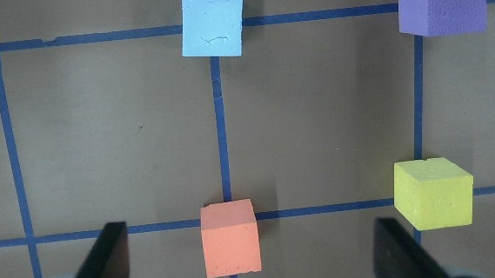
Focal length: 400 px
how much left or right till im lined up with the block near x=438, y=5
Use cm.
Right by 19.8 centimeters.
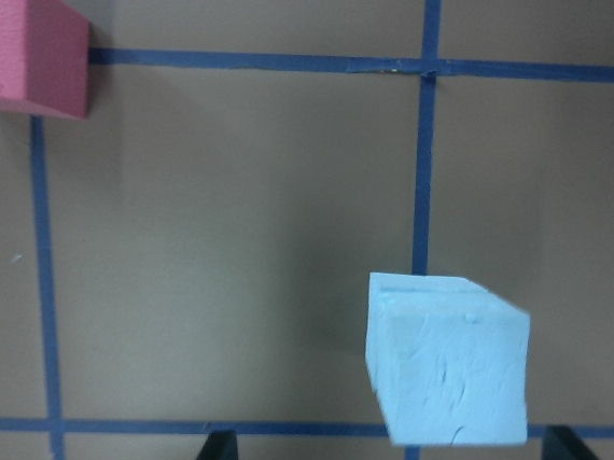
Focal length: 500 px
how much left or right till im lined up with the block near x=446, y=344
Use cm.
Right by 3.0 centimeters.
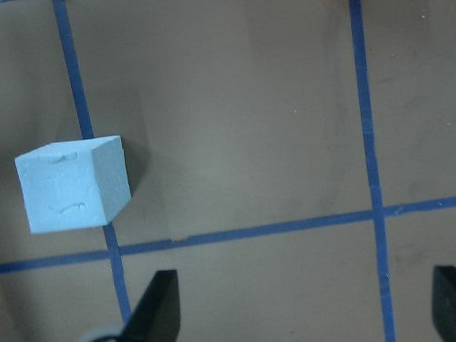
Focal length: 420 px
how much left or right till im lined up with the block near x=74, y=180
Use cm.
Left by 15.6 centimeters.
